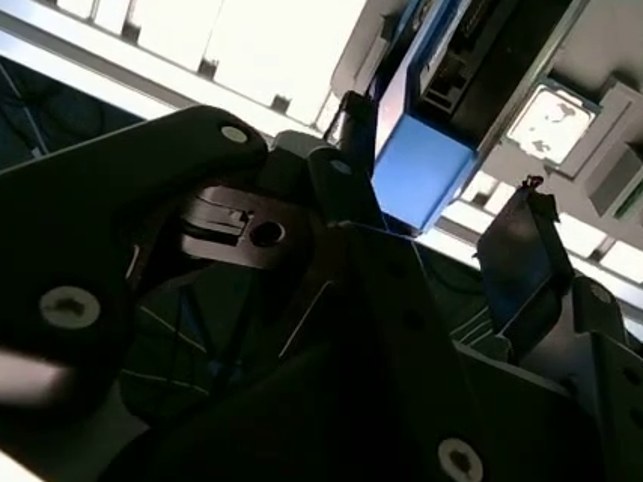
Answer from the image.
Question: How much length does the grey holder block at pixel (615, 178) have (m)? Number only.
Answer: 0.034

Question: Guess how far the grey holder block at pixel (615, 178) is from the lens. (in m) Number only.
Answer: 0.301

